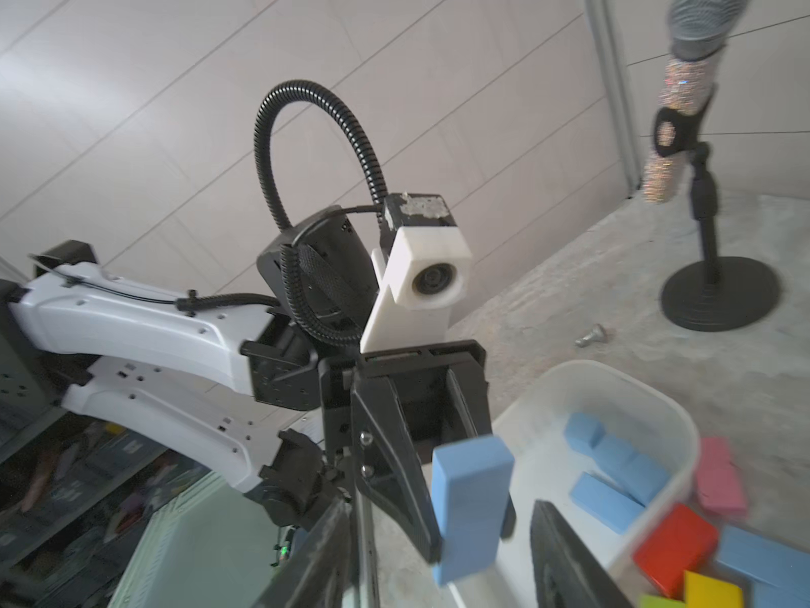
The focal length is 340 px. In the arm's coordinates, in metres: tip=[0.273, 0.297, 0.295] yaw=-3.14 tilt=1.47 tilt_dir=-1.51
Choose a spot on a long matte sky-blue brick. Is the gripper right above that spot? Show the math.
Long matte sky-blue brick: pixel (769, 562)
Where the gripper would land: below the image
Gap right in the image ≈ 0.122 m
Gap up in the image ≈ 0.068 m
Image right, in the arm's axes = (cos(yaw), sin(yaw)) = (cos(-3.14), sin(-3.14)) = (-1.000, -0.002)
Image up, in the arm's axes = (-sin(yaw), cos(yaw)) = (0.002, -1.000)
Move = gap right × image right + gap up × image up = 0.122 × (-1.000, -0.002) + 0.068 × (0.002, -1.000) = (-0.122, -0.068) m
Goal = tip + move = (0.273, 0.297) + (-0.122, -0.068) = (0.151, 0.229) m
Length of the move = √((-0.122)² + (-0.068)²) = 0.140 m
Lined up (within 0.02 m)? 0.140 ≥ 0.02, so no
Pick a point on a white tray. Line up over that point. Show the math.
White tray: pixel (638, 412)
Where the gripper would land: below the image
Gap right in the image ≈ 0.094 m
Gap up in the image ≈ 0.198 m
Image right, in the arm's axes = (cos(yaw), sin(yaw)) = (cos(-3.14), sin(-3.14)) = (-1.000, -0.002)
Image up, in the arm's axes = (-sin(yaw), cos(yaw)) = (0.002, -1.000)
Move = gap right × image right + gap up × image up = 0.094 × (-1.000, -0.002) + 0.198 × (0.002, -1.000) = (-0.094, -0.198) m
Goal = tip + move = (0.273, 0.297) + (-0.094, -0.198) = (0.179, 0.099) m
Length of the move = √((-0.094)² + (-0.198)²) = 0.219 m
Lined up before the move (within 0.02 m)? 0.219 ≥ 0.02, so no
